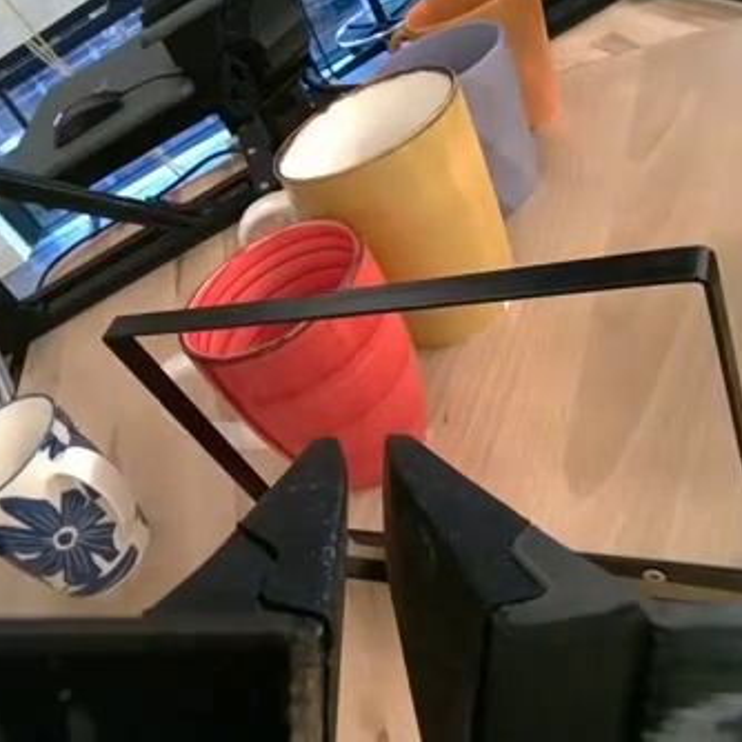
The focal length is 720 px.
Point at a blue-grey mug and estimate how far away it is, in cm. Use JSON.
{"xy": [494, 105], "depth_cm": 39.1}
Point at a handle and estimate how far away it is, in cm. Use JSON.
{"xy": [272, 207], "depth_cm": 35.5}
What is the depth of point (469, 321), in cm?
37.0
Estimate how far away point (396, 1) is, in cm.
326.4
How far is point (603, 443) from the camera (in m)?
0.291
